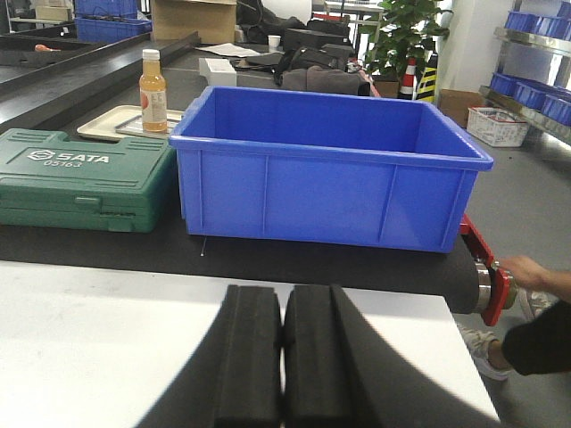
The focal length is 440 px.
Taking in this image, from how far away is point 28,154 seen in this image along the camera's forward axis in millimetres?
795

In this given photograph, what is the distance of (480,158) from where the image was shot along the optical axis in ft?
2.155

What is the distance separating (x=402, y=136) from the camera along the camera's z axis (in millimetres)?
967

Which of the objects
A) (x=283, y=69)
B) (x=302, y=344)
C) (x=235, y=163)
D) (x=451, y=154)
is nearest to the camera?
(x=302, y=344)

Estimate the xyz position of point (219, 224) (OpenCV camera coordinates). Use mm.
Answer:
(-107, 41, 719)

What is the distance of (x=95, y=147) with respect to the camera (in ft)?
2.772

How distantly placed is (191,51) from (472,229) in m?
1.913

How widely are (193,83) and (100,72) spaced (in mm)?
341

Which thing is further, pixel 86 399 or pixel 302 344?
pixel 86 399

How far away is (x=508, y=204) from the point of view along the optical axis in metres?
2.822

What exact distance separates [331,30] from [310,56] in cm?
88.5

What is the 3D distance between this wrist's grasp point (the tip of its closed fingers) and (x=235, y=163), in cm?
55.5

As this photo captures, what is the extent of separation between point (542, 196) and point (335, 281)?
9.265 ft

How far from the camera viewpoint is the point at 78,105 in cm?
121.5

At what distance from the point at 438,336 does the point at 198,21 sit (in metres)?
2.362

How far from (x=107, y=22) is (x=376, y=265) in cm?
277.4

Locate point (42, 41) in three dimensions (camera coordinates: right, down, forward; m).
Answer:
(-1.435, -0.937, 2.646)

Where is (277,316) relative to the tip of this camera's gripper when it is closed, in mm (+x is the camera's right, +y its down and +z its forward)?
(-2, -3, -17)

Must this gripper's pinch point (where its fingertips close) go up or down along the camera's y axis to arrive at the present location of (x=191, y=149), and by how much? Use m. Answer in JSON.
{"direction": "up", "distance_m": 0.103}

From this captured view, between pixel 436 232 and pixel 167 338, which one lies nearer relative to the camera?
pixel 167 338

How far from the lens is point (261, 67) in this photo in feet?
6.585

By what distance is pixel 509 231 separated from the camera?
249.6 centimetres

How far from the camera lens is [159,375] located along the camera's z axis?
0.529 meters

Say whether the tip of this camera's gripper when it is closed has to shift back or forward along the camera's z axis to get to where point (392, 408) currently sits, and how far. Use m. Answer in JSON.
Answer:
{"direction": "back", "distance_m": 0.030}

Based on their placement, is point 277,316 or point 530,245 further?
point 530,245

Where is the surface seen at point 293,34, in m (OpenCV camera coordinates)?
(0.050, -0.887, 2.385)

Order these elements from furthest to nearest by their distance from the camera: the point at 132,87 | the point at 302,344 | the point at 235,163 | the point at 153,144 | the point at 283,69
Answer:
1. the point at 283,69
2. the point at 132,87
3. the point at 153,144
4. the point at 235,163
5. the point at 302,344
